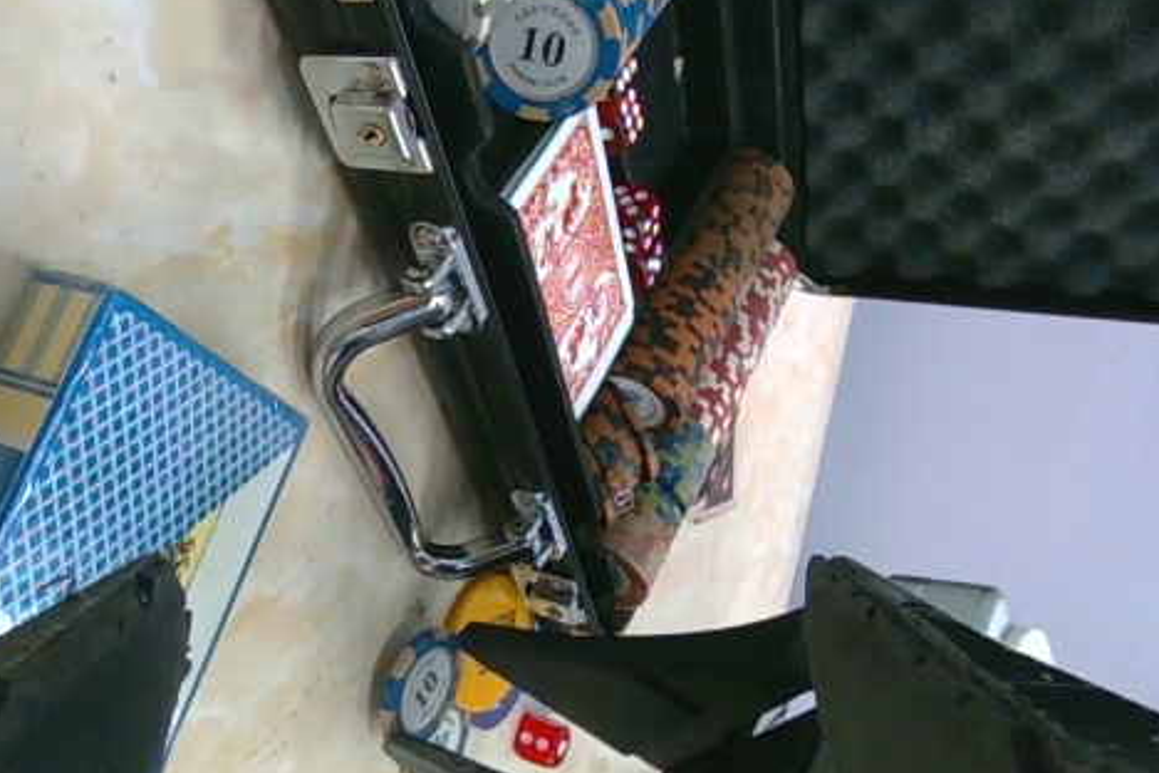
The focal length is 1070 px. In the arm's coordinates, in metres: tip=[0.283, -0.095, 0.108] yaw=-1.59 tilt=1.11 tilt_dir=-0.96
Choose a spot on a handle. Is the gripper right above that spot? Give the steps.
Handle: at (434, 308)
Where the gripper would land: (111, 478)
Offset right in the image ≈ 0.090 m
Offset up in the image ≈ 0.017 m
Image right, in the arm's axes = (cos(yaw), sin(yaw)) = (cos(-1.59), sin(-1.59)) = (-0.019, -1.000)
Image up, in the arm's axes = (-sin(yaw), cos(yaw)) = (1.000, -0.019)
Move = offset right × image right + offset up × image up = 0.090 × (-0.019, -1.000) + 0.017 × (1.000, -0.019) = (0.015, -0.090) m
Goal = tip + move = (0.283, -0.095) + (0.015, -0.090) = (0.298, -0.185) m
Length of the move = √(0.015² + (-0.090)²) = 0.091 m
Lined up (within 0.02 m)? 0.091 ≥ 0.02, so no
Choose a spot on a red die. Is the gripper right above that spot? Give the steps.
Red die: at (551, 754)
Where the gripper would land: (111, 478)
Offset right in the image ≈ 0.211 m
Offset up in the image ≈ -0.186 m
Image right, in the arm's axes = (cos(yaw), sin(yaw)) = (cos(-1.59), sin(-1.59)) = (-0.019, -1.000)
Image up, in the arm's axes = (-sin(yaw), cos(yaw)) = (1.000, -0.019)
Move = offset right × image right + offset up × image up = 0.211 × (-0.019, -1.000) + (-0.186) × (1.000, -0.019) = (-0.190, -0.207) m
Goal = tip + move = (0.283, -0.095) + (-0.190, -0.207) = (0.093, -0.302) m
Length of the move = √((-0.190)² + (-0.207)²) = 0.281 m
Lined up (within 0.02 m)? 0.281 ≥ 0.02, so no
